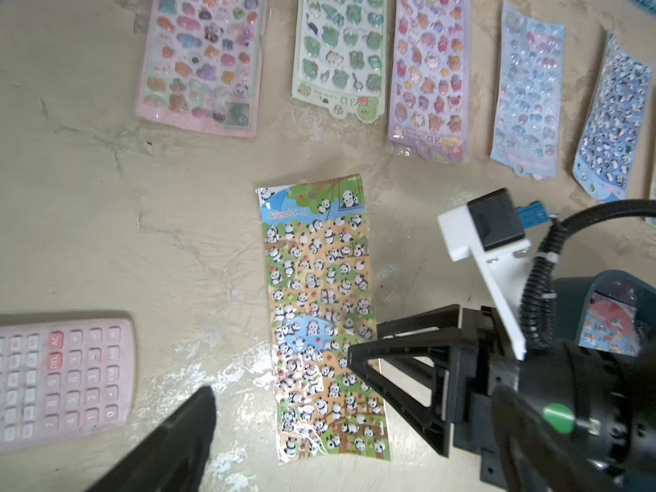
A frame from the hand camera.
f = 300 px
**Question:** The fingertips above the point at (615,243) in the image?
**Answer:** nope

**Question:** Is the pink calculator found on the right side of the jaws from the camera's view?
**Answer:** nope

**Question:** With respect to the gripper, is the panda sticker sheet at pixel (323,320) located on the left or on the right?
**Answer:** left

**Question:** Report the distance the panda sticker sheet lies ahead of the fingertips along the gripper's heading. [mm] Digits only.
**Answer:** 148

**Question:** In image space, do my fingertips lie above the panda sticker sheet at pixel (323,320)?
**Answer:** nope

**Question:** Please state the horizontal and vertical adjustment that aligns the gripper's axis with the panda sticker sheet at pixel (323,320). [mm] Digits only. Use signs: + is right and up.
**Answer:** -29, -108

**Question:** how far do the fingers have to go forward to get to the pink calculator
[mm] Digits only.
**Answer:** 76

